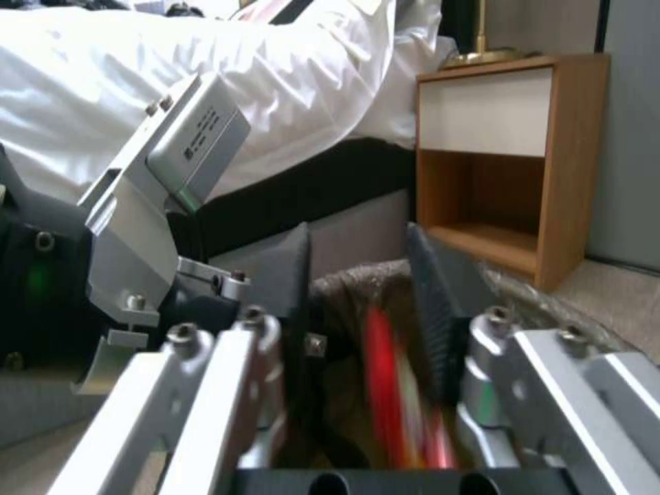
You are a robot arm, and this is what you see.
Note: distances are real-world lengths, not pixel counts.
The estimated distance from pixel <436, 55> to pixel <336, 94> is 42.3 centimetres.
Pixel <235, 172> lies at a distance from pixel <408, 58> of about 56.9 centimetres.
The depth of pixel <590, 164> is 82.3 centimetres.
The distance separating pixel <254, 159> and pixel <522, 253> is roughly 73.5 centimetres.
